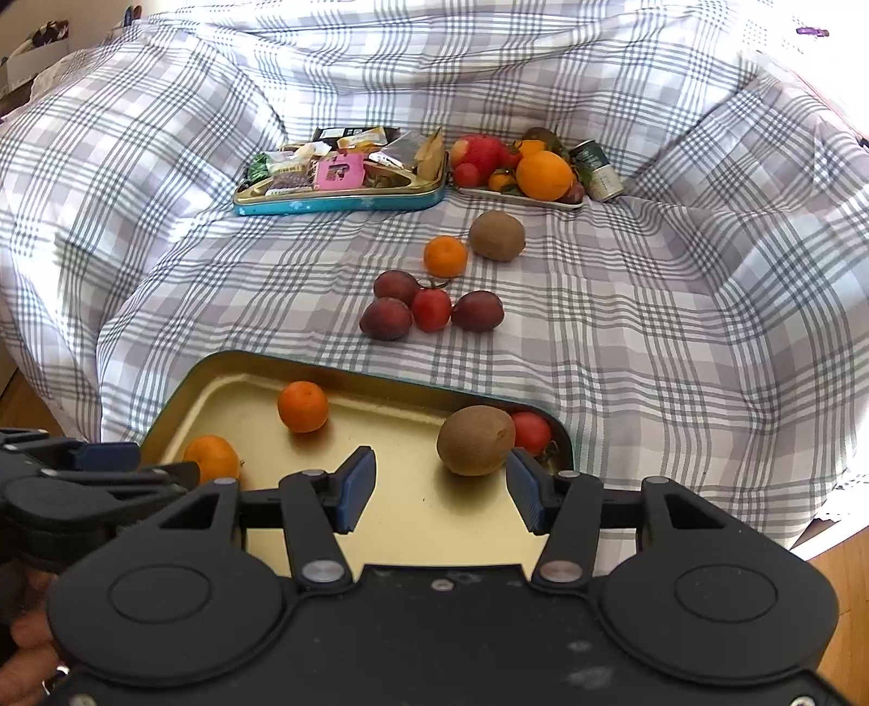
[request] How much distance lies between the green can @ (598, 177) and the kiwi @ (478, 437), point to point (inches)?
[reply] 18.6
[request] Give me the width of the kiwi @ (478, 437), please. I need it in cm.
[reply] 5.3
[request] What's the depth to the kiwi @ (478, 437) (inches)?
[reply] 10.3
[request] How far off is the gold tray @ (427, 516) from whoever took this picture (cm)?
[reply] 26.3
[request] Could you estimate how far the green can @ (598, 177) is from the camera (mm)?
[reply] 537
